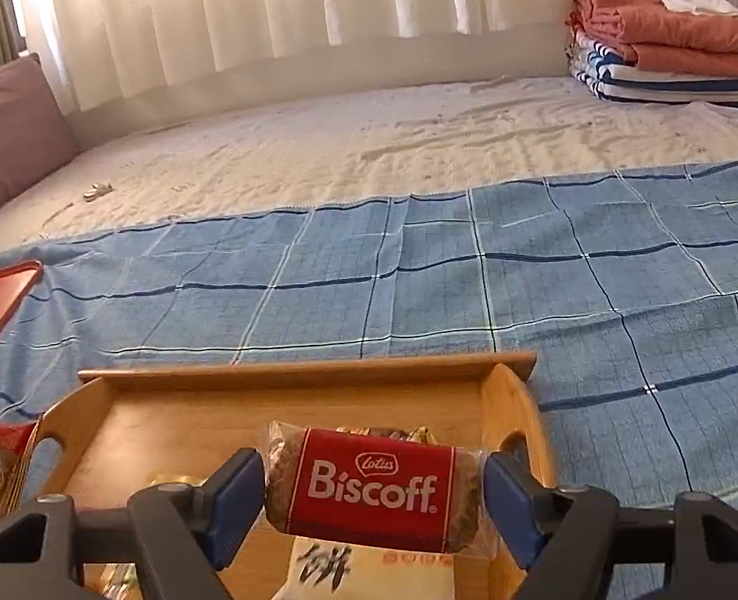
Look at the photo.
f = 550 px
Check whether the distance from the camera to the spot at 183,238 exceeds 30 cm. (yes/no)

Yes.

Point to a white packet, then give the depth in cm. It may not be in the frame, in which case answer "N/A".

374,586, 23.3 cm

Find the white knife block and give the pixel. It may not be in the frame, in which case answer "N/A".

N/A

